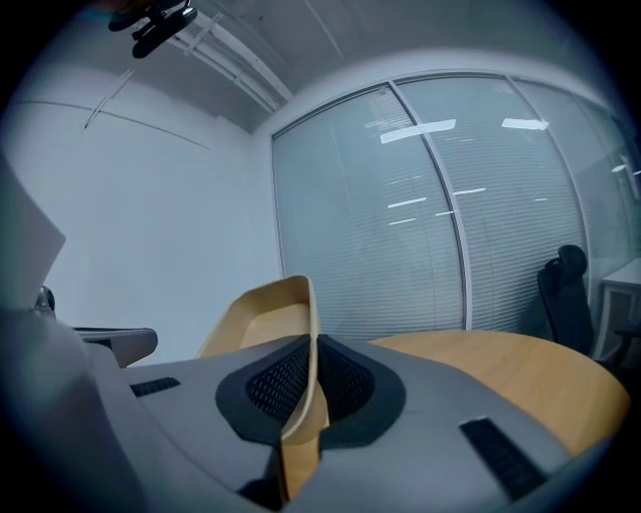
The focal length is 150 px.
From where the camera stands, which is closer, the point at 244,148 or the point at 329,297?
the point at 329,297

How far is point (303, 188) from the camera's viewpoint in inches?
35.80

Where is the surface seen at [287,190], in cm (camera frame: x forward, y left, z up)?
(96.2, 22.3, 45.4)

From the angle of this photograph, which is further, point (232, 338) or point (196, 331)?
point (196, 331)

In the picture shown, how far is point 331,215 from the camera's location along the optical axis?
33.00 inches

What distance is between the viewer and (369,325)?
751mm

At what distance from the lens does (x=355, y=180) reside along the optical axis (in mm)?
776

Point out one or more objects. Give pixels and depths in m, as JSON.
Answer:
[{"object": "container", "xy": [263, 320], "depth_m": 0.167}]

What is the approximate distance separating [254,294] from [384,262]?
683 millimetres

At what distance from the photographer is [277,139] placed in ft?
3.31

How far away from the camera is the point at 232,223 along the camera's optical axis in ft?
2.99

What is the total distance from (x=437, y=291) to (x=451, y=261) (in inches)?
6.26

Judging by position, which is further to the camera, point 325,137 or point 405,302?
point 325,137

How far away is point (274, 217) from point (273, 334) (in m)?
0.94

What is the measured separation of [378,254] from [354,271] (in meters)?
0.15

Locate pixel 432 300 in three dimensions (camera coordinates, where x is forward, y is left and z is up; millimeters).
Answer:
(624, -540, -205)

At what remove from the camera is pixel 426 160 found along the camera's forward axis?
2.007 feet

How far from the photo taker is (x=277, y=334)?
15.0 cm
